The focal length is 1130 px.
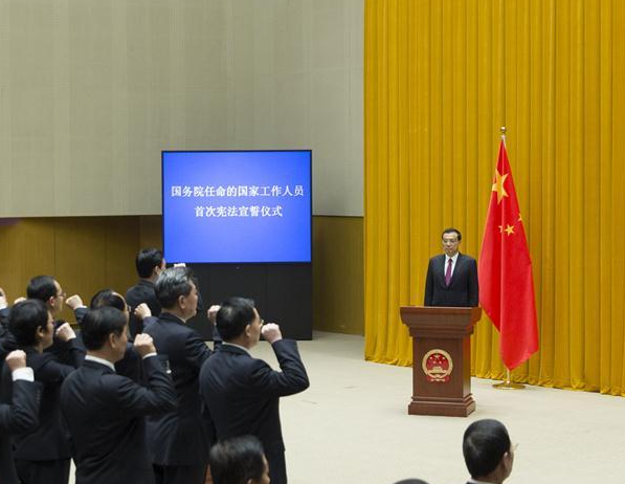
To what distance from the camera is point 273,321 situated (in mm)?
12776

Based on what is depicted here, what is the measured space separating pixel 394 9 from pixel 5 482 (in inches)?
328

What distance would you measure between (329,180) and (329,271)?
1.08 meters

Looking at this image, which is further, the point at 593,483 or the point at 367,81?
the point at 367,81

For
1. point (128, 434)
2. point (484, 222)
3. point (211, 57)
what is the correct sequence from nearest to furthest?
point (128, 434) < point (484, 222) < point (211, 57)

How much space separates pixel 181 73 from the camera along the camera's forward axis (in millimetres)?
13496

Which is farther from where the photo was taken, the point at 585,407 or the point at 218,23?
the point at 218,23

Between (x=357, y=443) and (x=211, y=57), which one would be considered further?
(x=211, y=57)

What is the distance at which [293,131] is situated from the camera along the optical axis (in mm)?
13595

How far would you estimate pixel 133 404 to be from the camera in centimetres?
420

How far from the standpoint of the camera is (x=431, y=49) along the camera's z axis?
37.2 ft

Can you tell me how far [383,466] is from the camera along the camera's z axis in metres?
7.43

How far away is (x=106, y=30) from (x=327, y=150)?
289 cm

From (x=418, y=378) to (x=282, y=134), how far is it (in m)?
5.37

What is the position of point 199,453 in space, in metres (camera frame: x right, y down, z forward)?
(-0.50, 0.93, 5.00)

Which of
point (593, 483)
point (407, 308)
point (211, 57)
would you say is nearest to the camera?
point (593, 483)

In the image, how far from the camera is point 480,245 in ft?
35.9

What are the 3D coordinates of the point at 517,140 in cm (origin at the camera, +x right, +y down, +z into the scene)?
(192, -95, 1061)

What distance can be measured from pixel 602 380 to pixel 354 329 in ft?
13.1

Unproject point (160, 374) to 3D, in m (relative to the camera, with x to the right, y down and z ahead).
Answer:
(-0.58, 0.50, 4.31)

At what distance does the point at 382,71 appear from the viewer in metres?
11.8

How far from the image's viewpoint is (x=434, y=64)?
1132 centimetres

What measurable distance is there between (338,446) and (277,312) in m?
4.87
